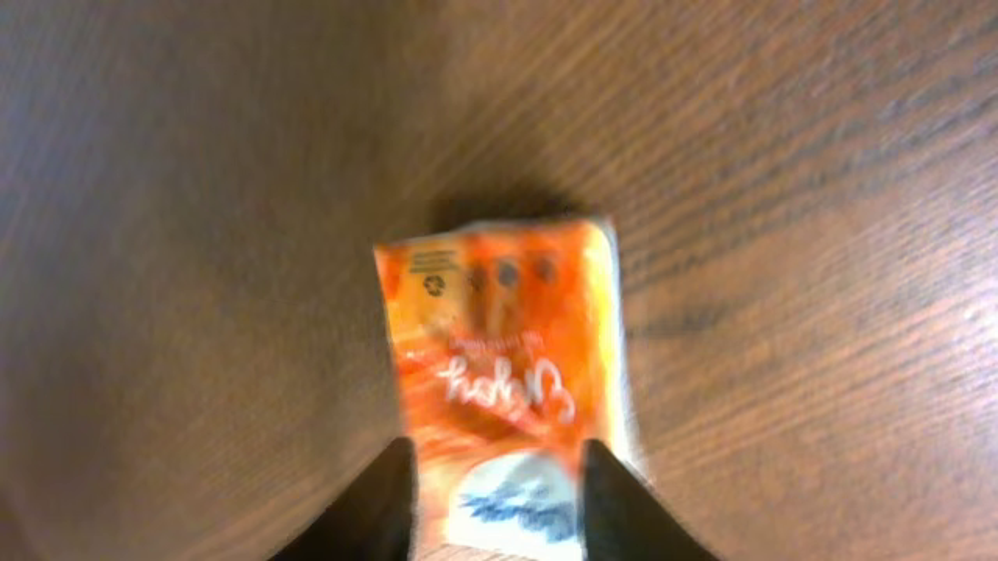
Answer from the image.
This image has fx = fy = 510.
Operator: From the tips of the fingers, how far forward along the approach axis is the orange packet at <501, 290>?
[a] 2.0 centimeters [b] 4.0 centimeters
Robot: [a] 2.0 centimeters
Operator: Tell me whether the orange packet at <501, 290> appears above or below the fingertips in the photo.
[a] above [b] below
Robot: [a] above
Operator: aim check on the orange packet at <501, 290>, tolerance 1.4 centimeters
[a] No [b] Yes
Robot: [a] No
